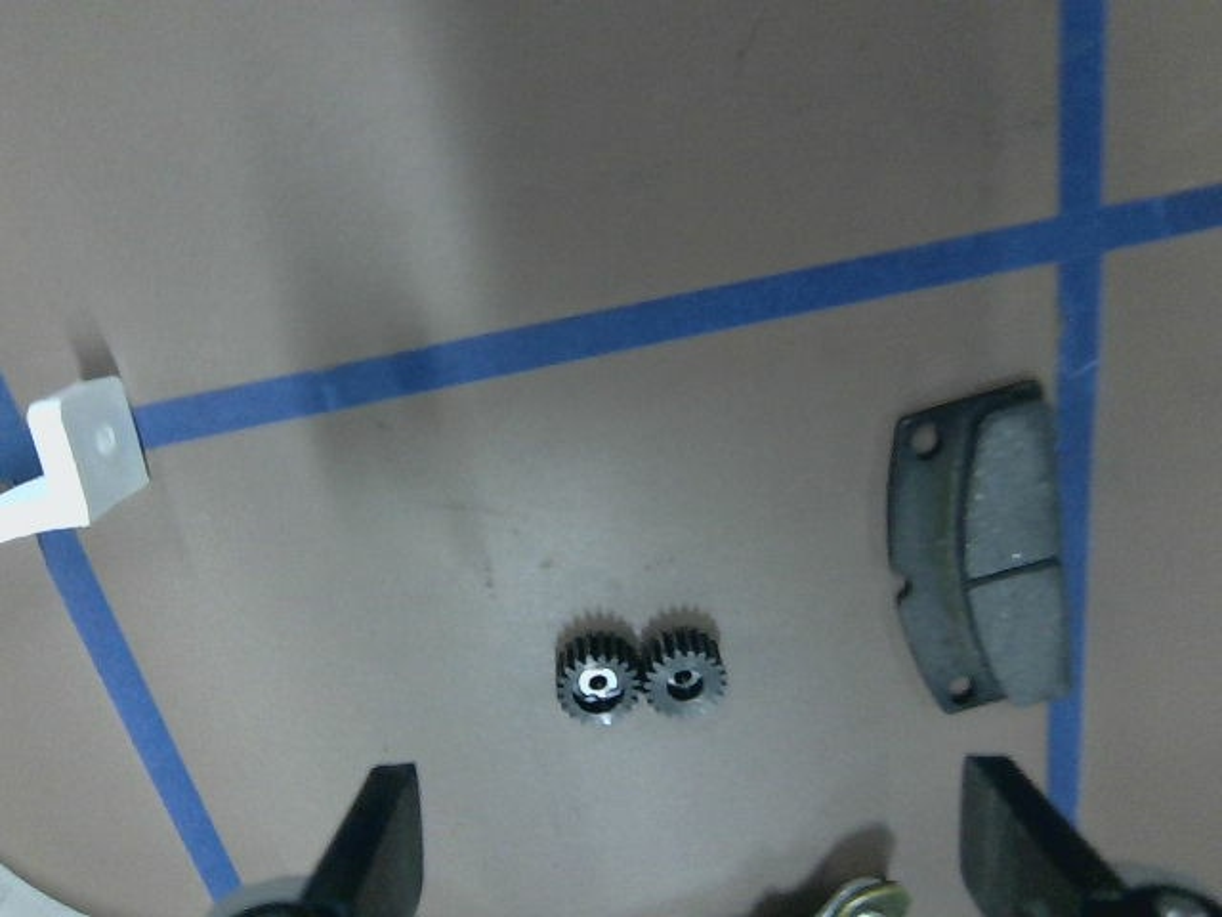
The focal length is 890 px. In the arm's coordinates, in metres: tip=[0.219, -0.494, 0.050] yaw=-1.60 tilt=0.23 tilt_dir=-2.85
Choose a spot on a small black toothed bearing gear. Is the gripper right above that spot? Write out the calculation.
Small black toothed bearing gear: at (596, 663)
Where the gripper would land: (645, 599)
Error right in the image: about -0.014 m
Error up in the image: about -0.013 m
Image right, in the arm's axes = (cos(yaw), sin(yaw)) = (cos(-1.60), sin(-1.60)) = (-0.029, -1.000)
Image up, in the arm's axes = (-sin(yaw), cos(yaw)) = (1.000, -0.029)
Move = error right * image right + error up * image up = -0.014 * (-0.029, -1.000) + (-0.013) * (1.000, -0.029) = (-0.013, 0.014) m
Goal = tip + move = (0.219, -0.494) + (-0.013, 0.014) = (0.206, -0.480) m
Distance to move = sqrt((-0.013)^2 + 0.014^2) = 0.019 m
Lined up (within 0.02 m)? 0.019 < 0.02, so yes
